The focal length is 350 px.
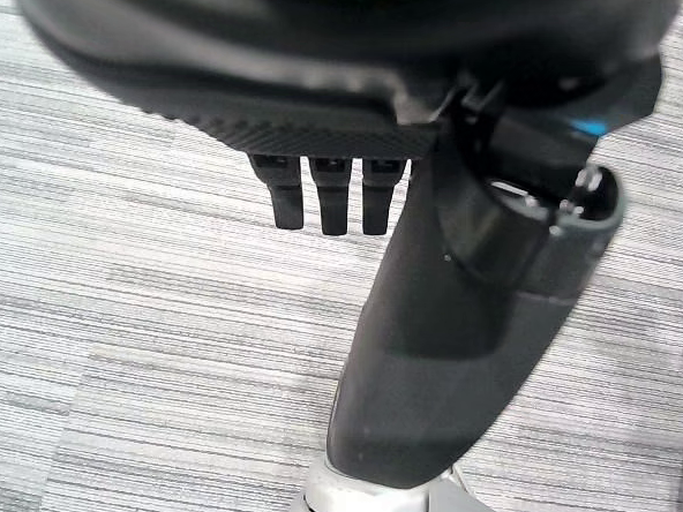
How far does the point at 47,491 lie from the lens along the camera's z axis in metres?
0.462

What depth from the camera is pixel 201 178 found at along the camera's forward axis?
0.607 meters

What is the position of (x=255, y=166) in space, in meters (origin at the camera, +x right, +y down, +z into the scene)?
(-0.026, -0.027, 0.110)

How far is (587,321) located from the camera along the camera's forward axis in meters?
0.566

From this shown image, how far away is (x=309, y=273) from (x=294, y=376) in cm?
15.8

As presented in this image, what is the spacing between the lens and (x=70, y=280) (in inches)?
21.70

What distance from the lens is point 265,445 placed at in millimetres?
483

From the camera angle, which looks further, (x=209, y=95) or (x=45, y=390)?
(x=45, y=390)

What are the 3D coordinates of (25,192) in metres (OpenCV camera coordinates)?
(-0.500, -0.100, 0.591)

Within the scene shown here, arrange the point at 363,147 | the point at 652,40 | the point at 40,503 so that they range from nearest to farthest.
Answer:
the point at 652,40 → the point at 363,147 → the point at 40,503

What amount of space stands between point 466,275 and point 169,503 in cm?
56.8

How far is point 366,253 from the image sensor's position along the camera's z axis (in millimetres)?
576

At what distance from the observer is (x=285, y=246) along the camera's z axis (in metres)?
0.575

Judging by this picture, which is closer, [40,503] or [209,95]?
[209,95]

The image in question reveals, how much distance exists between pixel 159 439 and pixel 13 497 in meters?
0.196

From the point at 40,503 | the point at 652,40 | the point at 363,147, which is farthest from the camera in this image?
the point at 40,503

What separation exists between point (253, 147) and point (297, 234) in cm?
50.9

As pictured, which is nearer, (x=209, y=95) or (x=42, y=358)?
(x=209, y=95)

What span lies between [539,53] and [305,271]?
524mm

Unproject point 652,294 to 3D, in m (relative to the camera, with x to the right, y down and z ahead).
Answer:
(0.551, 0.068, 0.585)

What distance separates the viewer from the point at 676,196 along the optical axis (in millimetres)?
647

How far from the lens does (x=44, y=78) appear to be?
0.659 metres

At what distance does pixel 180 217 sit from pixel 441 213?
589 mm
